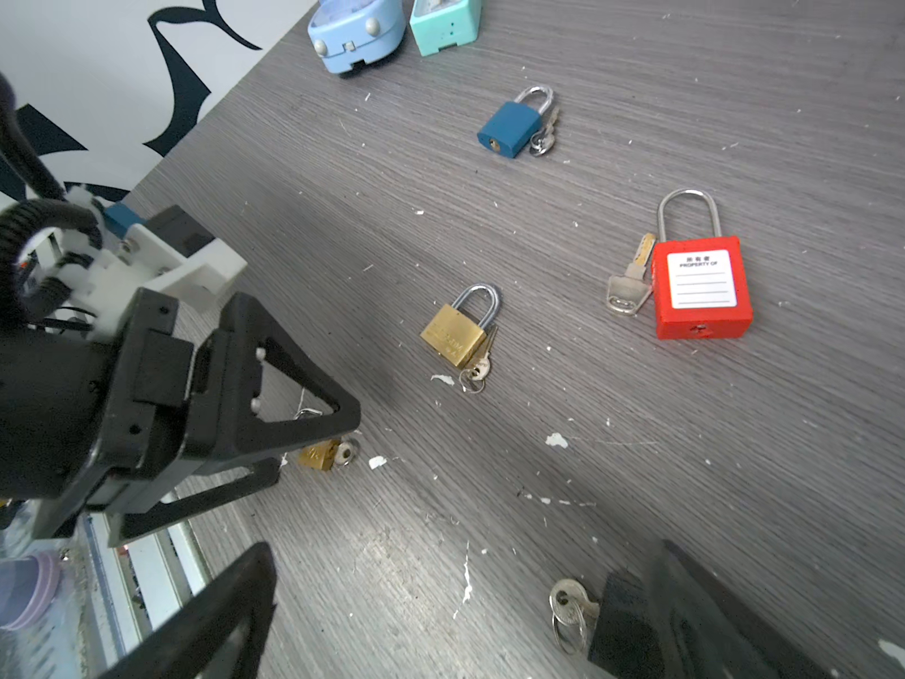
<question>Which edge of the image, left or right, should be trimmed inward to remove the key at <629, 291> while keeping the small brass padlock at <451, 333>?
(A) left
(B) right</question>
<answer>(B)</answer>
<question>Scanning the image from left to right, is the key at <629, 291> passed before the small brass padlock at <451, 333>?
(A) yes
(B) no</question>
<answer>(B)</answer>
